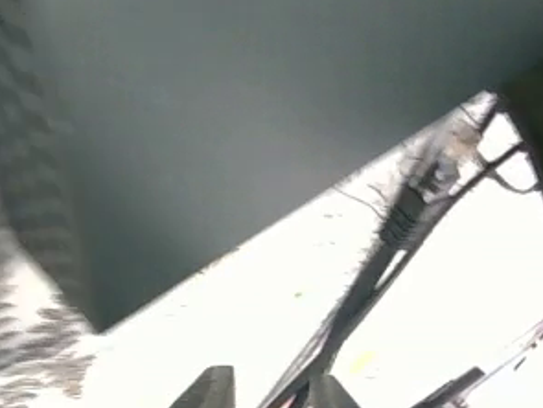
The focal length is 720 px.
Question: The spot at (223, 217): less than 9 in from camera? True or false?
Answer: true

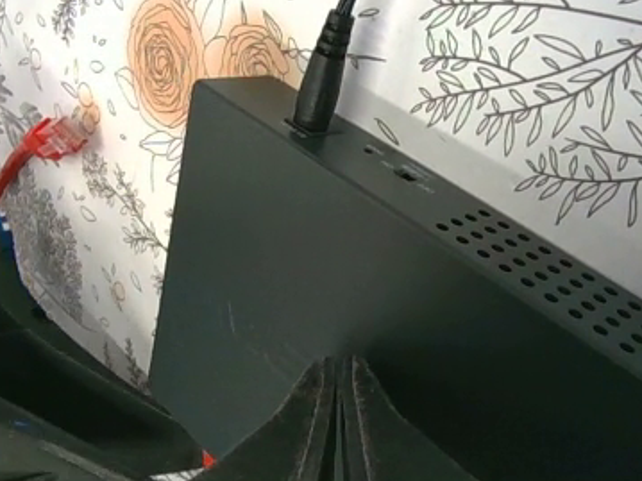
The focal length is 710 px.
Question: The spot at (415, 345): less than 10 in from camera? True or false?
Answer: true

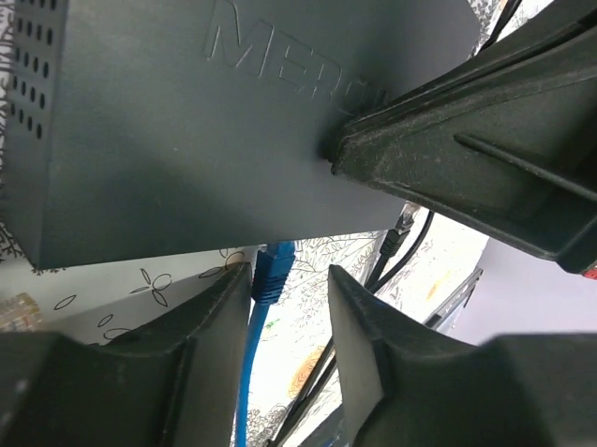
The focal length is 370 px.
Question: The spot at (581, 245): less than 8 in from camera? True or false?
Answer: true

